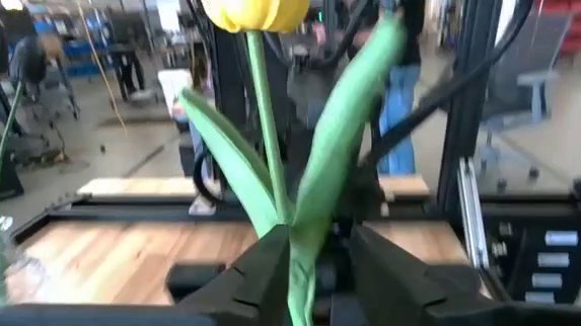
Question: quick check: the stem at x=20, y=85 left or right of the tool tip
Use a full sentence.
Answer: The side of the gripper that the stem at x=20, y=85 is on is the left.

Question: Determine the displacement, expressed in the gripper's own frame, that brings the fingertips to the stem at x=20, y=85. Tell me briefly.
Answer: Shift 0.309 m left, 0.037 m up and 0.272 m forward.

